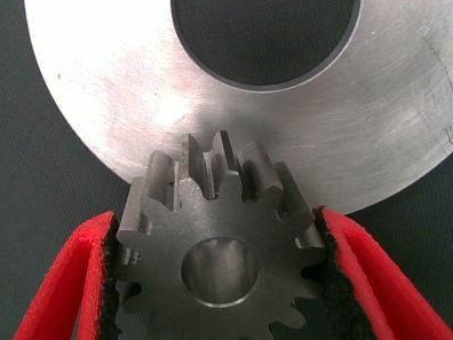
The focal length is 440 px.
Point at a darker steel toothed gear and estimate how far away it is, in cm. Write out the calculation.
Location: (220, 238)
Edge pixels: (120, 225), (322, 260)
Span in the image = √((322 - 120)² + (260 - 225)²) = 205 px
Physical span ≈ 3.9 cm
Distance from the camera = focal length × physical span / span in the image = 440 × 3.9 / 205 = 8.4 cm
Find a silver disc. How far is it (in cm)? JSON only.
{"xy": [426, 58], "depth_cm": 12.2}
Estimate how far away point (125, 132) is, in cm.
13.8
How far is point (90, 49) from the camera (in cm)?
13.2
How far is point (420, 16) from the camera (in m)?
0.119
